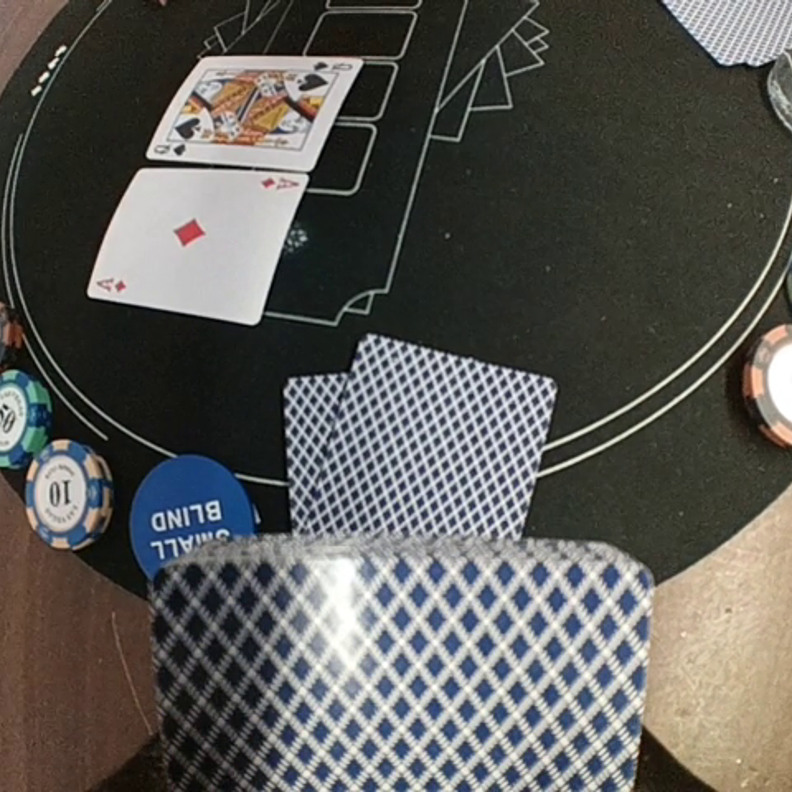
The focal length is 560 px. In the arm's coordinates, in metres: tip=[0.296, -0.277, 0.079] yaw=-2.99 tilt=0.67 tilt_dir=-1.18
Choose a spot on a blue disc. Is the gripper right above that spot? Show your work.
Blue disc: pixel (190, 504)
Spot straight below the gripper: (403, 700)
Error right in the image ≈ -0.082 m
Error up in the image ≈ 0.039 m
Image right, in the arm's axes = (cos(yaw), sin(yaw)) = (cos(-2.99), sin(-2.99)) = (-0.989, -0.151)
Image up, in the arm's axes = (-sin(yaw), cos(yaw)) = (0.151, -0.989)
Move = error right × image right + error up × image up = -0.082 × (-0.989, -0.151) + 0.039 × (0.151, -0.989) = (0.087, -0.026) m
Target = tip + move = (0.296, -0.277) + (0.087, -0.026) = (0.383, -0.303) m
Length of the move = √(0.087² + (-0.026)²) = 0.091 m
Lined up (within 0.02 m)? 0.091 ≥ 0.02, so no
